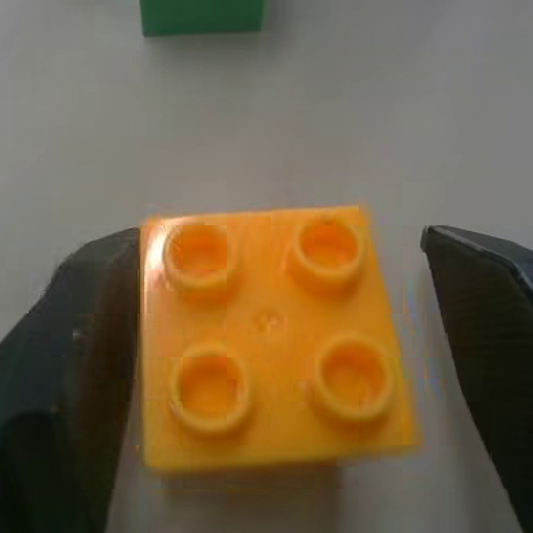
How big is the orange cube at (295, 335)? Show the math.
Actual size ≈ 3.5 cm
Endpoints: (142, 347), (393, 328)
Apparent size = √((393 - 142)² + (347 - 328)²) = 252 px
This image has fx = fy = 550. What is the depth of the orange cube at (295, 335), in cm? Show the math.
Distance = focal length × actual size / apparent size = 550 × 3.5 / 252 = 7.6 cm
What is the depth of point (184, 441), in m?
0.069
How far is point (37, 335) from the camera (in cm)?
6.7
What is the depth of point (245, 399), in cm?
6.9
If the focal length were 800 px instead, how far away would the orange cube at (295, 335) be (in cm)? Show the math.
Distance = focal length × actual size / apparent size = 800 × 3.5 / 252 = 11.1 cm
